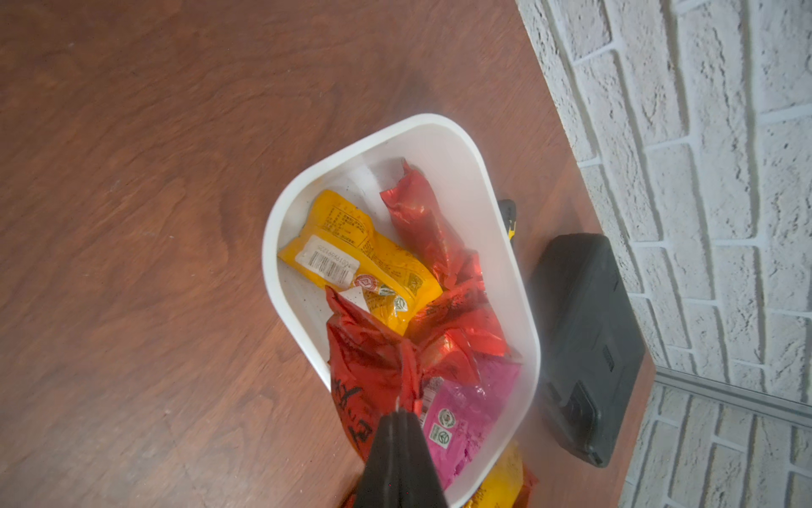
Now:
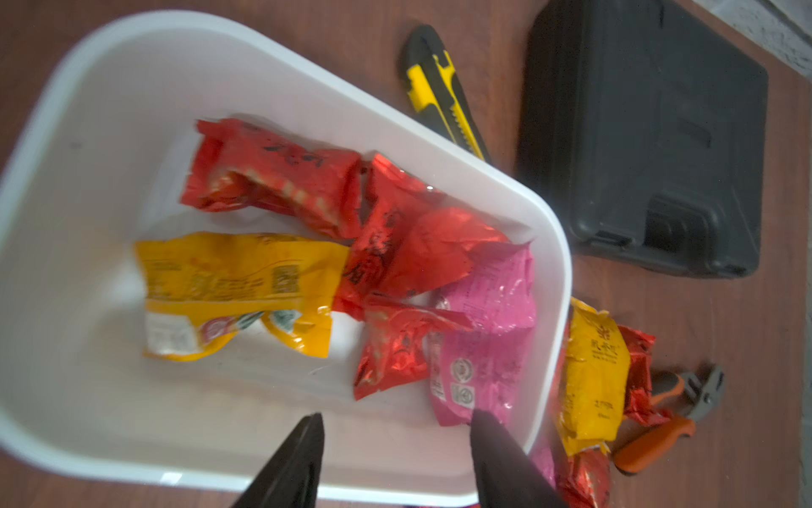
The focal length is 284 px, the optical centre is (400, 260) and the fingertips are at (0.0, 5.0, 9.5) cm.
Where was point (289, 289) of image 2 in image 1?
[413, 292]
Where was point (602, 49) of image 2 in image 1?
[588, 282]
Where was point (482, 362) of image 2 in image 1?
[461, 421]
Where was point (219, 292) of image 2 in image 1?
[376, 262]
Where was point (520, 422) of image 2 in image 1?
[470, 476]
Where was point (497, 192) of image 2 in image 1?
[520, 320]
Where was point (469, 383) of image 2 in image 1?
[449, 429]
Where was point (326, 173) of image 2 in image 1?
[452, 243]
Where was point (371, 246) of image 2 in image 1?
[450, 300]
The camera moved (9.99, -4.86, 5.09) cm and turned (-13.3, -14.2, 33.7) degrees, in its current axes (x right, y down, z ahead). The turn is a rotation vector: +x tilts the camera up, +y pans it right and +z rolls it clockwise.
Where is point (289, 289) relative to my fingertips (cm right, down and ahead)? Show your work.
Match in image 1: (413, 292)
Lens distortion: small
Corrected for the turn = (413, 292) rotated by (13.3, 14.2, -33.7) degrees = (479, 195)
Disparity in x = 479 − 289 = 190 px
Pixels from centre = 479 − 400 = 79 px
Depth = (focal length × move right − pixels from centre × move ahead) / disparity = (284 × 9.99 − 79 × 5.09) / 190 = (2837.16 − 402.11) / 190 = 2435.05 / 190 = 12.8 cm
Right of the camera = (x − centre x) × depth / focal length = (289 − 400) × 12.8 / 284 = -5.0 cm
Down from the camera = (y − centre y) × depth / focal length = (289 − 260) × 12.8 / 284 = 1.3 cm
From the fingertips = (right, down, depth) − fingertips = (-5.0, 1.3, 12.8) − (0.0, 5.0, 9.5) = (-5.0, -3.7, 3.3) cm
Between the fingers? no
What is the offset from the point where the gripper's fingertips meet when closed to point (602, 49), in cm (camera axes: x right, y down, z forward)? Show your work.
Match in image 1: (588, 282)
Lens distortion: small
Corrected for the turn = (588, 282) rotated by (13.3, 14.2, -33.7) degrees = (676, 49)
Disparity in x = 676 − 602 = 74 px
Pixels from centre = 676 − 400 = 276 px
Depth = (focal length × move right − pixels from centre × move ahead) / disparity = (284 × 9.99 − 276 × 5.09) / 74 = (2837.16 − 1404.84) / 74 = 1432.32 / 74 = 19.4 cm
Right of the camera ≈ 13.8 cm
Down from the camera ≈ -13.5 cm
From the fingertips = (right, down, depth) − fingertips = (13.8, -13.5, 19.4) − (0.0, 5.0, 9.5) = (13.8, -18.5, 9.9) cm
Between the fingers? no
